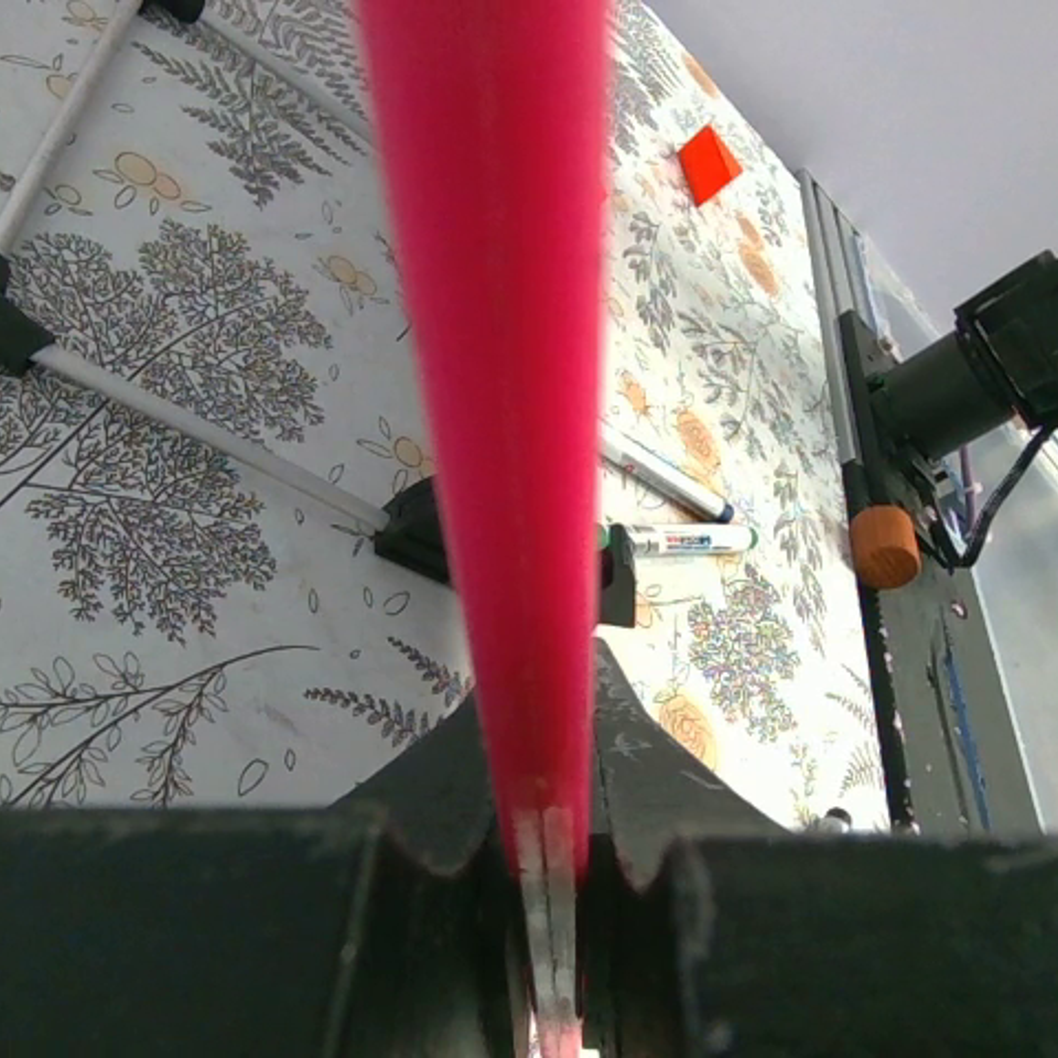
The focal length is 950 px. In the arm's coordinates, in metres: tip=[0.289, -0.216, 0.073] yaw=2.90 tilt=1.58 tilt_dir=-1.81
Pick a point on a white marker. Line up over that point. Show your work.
White marker: pixel (662, 541)
Spot straight below the gripper: (323, 798)
Error right in the picture: about 0.107 m
Error up in the picture: about 0.127 m
Picture right, in the arm's axes = (cos(yaw), sin(yaw)) = (cos(2.90), sin(2.90)) = (-0.971, 0.239)
Picture up, in the arm's axes = (-sin(yaw), cos(yaw)) = (-0.239, -0.971)
Move = error right * picture right + error up * picture up = 0.107 * (-0.971, 0.239) + 0.127 * (-0.239, -0.971) = (-0.134, -0.098) m
Target = tip + move = (0.289, -0.216) + (-0.134, -0.098) = (0.155, -0.314) m
Distance to move = sqrt((-0.134)^2 + (-0.098)^2) = 0.166 m
Lined up already (within 0.02 m)? 0.166 >= 0.02, so no
